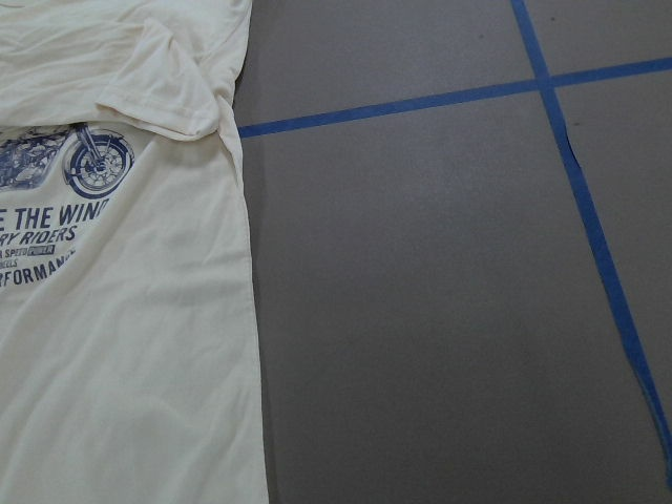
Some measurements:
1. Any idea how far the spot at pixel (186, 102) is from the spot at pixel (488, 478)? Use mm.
Around 315 millimeters.
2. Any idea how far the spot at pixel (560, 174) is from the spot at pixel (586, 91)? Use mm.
Around 70 millimeters.
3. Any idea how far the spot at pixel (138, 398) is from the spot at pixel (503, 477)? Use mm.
Around 211 millimeters.
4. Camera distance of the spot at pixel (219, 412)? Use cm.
Around 28.1 centimeters.
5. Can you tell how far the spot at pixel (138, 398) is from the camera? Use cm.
Around 28.9 centimeters.
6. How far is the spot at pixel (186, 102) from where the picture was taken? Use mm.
Around 357 millimeters.
